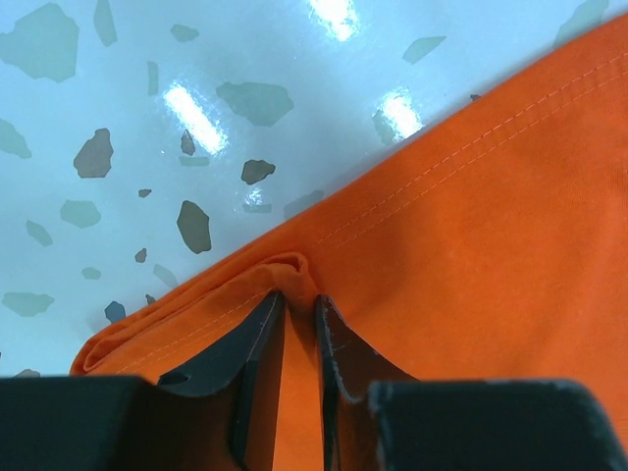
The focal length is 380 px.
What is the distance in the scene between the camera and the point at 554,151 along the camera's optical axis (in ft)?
0.426

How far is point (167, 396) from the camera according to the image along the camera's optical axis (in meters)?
0.040

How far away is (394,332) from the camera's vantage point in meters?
0.158

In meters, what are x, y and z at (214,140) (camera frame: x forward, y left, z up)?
(0.133, 0.037, 0.034)

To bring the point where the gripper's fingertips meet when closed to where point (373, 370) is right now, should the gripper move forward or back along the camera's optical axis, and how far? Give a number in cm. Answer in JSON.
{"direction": "back", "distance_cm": 7.1}

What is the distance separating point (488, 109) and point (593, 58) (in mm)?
34

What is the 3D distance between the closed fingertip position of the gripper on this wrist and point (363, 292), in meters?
0.025

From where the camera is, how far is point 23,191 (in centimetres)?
14.1

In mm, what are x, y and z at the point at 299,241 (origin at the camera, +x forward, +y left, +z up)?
(142, 8, -1)

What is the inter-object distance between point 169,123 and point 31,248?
78 millimetres

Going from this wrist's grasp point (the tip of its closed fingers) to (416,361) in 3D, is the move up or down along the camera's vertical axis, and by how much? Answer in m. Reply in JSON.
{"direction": "down", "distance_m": 0.028}

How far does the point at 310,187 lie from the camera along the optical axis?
5.46 inches

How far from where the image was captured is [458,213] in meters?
0.139

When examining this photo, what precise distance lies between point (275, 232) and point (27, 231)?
97mm

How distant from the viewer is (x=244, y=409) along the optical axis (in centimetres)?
6.5

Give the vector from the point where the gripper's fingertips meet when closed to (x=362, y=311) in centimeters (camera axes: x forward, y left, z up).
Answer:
(0.5, -2.5, -0.5)

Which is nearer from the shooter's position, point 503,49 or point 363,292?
point 503,49

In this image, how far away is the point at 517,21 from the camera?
0.117m

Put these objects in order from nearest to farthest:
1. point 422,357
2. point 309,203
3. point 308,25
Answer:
point 308,25 < point 309,203 < point 422,357

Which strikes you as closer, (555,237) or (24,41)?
(24,41)

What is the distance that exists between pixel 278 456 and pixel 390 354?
0.079m

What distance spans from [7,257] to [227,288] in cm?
9.1

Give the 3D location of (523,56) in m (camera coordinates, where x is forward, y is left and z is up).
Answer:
(0.121, -0.065, 0.058)

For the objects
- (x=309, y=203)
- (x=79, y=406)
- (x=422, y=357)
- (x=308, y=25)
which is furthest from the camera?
(x=422, y=357)

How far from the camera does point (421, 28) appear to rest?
0.118m

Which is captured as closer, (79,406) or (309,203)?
(79,406)

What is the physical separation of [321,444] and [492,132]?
0.507 ft
